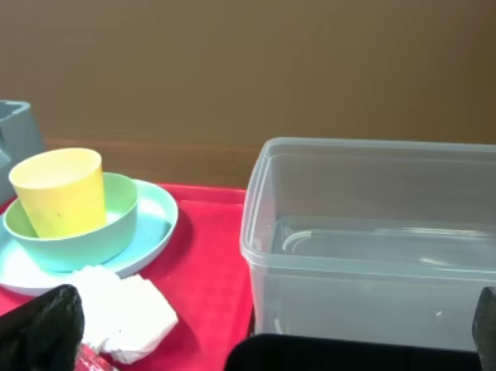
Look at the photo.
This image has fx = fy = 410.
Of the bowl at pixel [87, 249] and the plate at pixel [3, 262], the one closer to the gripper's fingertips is the bowl.
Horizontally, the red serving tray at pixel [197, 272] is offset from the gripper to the left.
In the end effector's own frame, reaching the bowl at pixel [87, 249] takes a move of 0.16 m left, 0.14 m down and 0.21 m forward.
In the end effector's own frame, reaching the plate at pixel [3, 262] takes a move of 0.25 m left, 0.17 m down and 0.22 m forward.
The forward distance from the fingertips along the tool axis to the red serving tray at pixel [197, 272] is 0.22 m.
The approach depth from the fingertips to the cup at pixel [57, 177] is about 0.24 m.
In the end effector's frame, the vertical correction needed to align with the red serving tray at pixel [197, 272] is 0.18 m down.
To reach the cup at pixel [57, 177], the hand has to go left.
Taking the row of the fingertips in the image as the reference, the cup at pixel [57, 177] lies above it.
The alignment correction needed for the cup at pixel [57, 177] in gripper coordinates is 0.20 m left and 0.09 m down.
